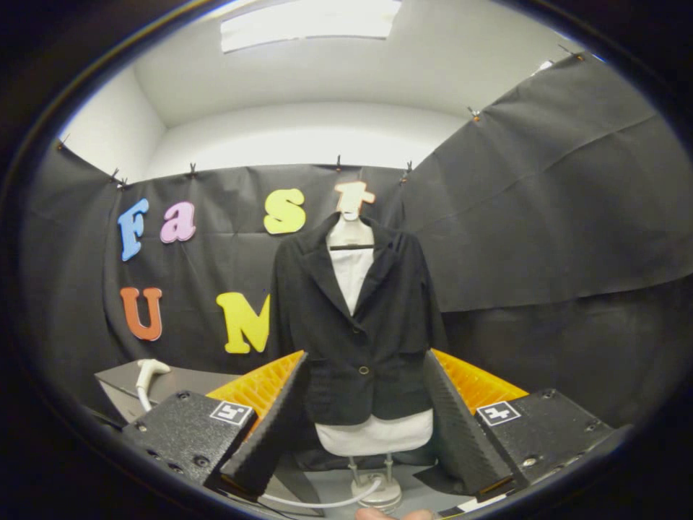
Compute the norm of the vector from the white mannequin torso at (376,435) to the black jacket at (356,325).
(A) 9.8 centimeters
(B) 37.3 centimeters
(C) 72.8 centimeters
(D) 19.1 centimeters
(B) 37.3 centimeters
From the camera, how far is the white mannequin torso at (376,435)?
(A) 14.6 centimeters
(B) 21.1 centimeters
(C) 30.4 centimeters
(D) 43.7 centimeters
(D) 43.7 centimeters
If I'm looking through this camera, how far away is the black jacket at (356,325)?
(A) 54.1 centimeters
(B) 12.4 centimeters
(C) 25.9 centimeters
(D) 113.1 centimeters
(A) 54.1 centimeters
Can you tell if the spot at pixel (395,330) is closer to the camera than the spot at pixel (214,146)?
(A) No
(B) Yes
(B) Yes
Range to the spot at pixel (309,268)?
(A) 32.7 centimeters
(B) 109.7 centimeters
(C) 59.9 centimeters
(C) 59.9 centimeters
